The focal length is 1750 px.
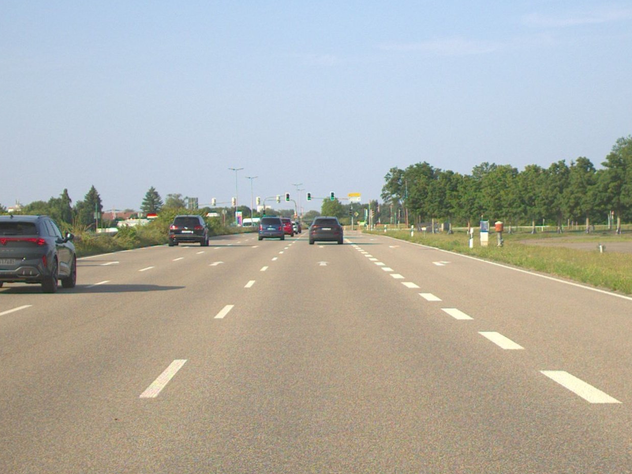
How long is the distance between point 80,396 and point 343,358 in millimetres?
4623

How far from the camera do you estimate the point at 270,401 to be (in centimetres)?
1481

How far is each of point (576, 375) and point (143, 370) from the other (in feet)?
14.2

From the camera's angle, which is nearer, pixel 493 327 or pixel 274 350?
pixel 274 350

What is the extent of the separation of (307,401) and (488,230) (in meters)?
62.7

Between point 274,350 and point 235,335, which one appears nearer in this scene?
point 274,350

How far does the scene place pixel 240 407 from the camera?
1438cm

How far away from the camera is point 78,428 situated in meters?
12.9

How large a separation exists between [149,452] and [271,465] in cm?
112

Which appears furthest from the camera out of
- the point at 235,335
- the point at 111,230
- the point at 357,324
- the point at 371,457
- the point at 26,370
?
the point at 111,230

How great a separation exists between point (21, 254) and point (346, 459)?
2354 centimetres

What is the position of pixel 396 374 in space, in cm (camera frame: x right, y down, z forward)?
(79, 136, 1735)

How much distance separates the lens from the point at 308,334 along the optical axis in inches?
923

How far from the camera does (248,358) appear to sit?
19.4 m

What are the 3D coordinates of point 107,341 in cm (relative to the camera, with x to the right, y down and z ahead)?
(-259, 129, 2190)

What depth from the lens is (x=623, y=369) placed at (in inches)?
706

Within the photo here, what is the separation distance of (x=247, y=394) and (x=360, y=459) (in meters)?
4.09

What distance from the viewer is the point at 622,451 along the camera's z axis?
38.0 feet

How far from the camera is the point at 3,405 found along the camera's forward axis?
1459cm

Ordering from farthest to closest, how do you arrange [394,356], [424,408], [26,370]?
[394,356], [26,370], [424,408]

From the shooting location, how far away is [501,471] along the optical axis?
1072 centimetres

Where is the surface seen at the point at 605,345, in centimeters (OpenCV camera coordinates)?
(352, 131, 2123)

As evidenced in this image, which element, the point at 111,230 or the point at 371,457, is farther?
the point at 111,230
